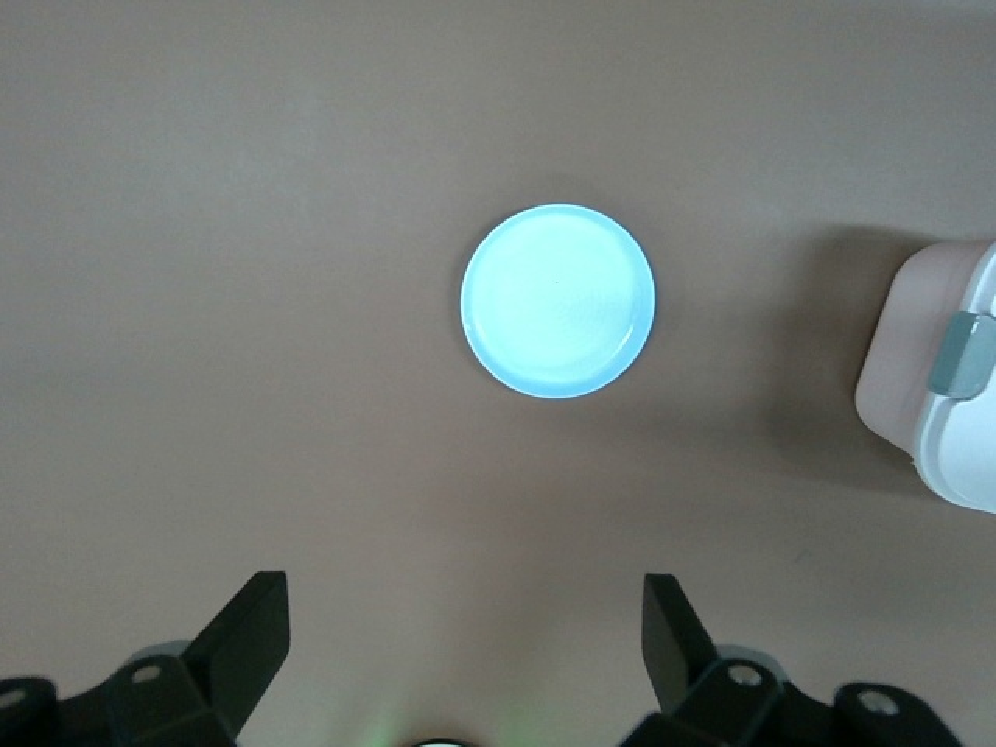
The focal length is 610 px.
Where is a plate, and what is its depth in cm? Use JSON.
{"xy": [557, 302], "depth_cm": 58.8}
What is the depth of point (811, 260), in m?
0.58
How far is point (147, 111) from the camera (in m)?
0.55
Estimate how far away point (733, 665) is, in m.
0.11
